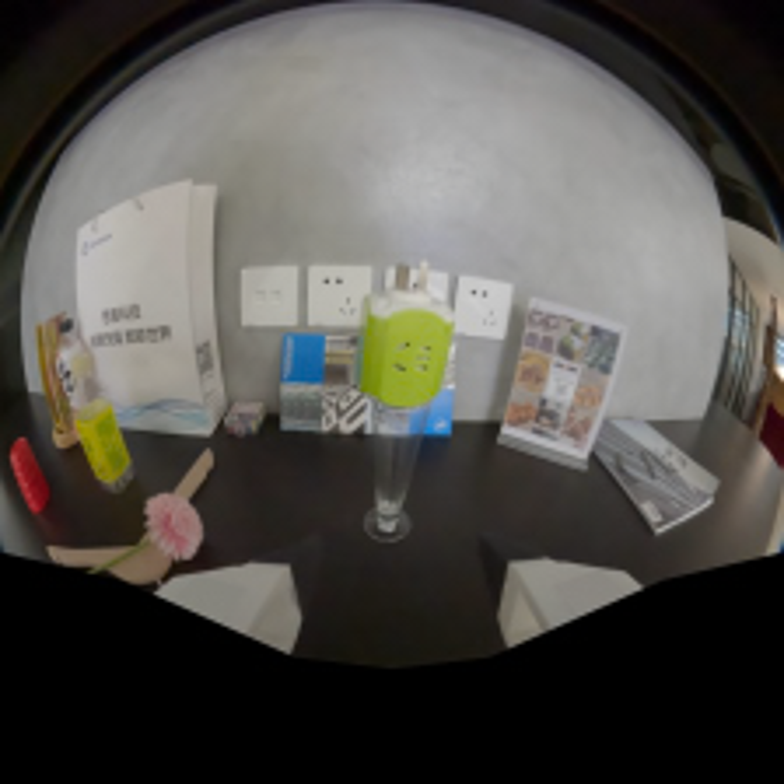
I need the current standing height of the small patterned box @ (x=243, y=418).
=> It's 2.7 cm tall.
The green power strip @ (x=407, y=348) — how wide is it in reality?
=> Just about 5.1 cm.
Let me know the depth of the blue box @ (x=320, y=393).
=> About 41.6 cm from the camera.
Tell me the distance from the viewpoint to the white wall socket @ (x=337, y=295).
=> Looks like 39.2 cm.
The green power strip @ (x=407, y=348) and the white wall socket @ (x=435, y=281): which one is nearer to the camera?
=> The green power strip is closer to the camera.
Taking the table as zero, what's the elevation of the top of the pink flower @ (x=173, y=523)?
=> Its top is 5.8 cm up.
